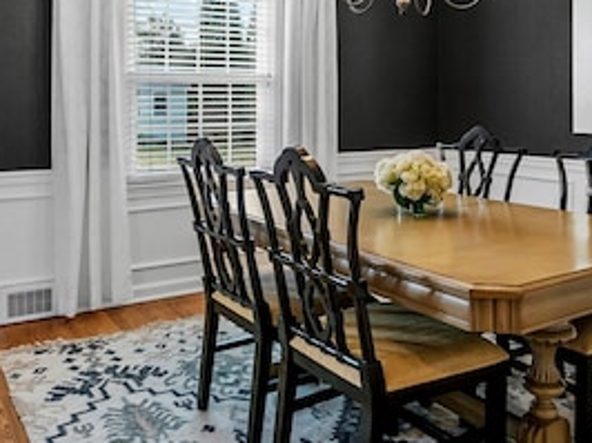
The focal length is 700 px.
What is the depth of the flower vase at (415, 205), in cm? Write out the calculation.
Edge pixels: (393, 201), (443, 202)
True size ~ 19.5 cm
Apparent size = sqrt((443 - 393)**2 + (202 - 201)**2) = 50 px
Distance = focal length * true size / apparent size = 700 * 19.5 / 50 = 273.0 cm
